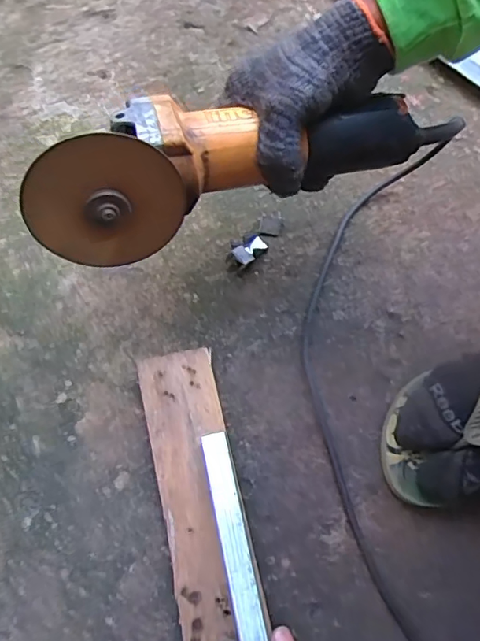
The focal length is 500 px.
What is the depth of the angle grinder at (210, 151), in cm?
36.4
